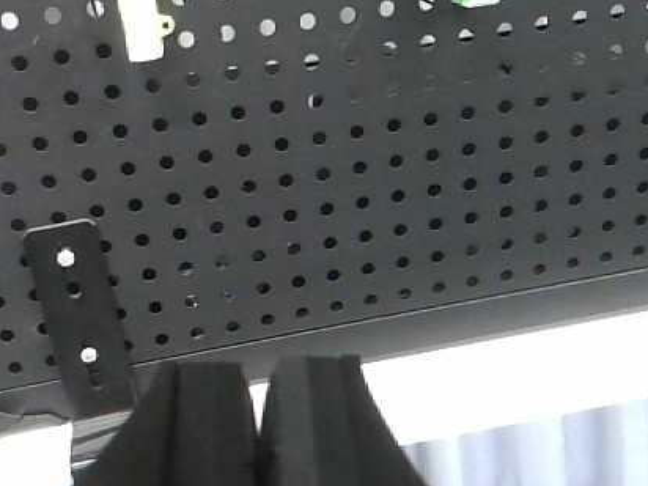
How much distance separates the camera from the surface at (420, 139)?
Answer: 32.7 cm.
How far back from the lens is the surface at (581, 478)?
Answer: 137.1 cm.
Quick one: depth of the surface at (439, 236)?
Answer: 34.6 cm.
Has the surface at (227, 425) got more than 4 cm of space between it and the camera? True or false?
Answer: True.
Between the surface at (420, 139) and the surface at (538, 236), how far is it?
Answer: 7.7 cm.
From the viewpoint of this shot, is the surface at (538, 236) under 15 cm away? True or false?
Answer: False.
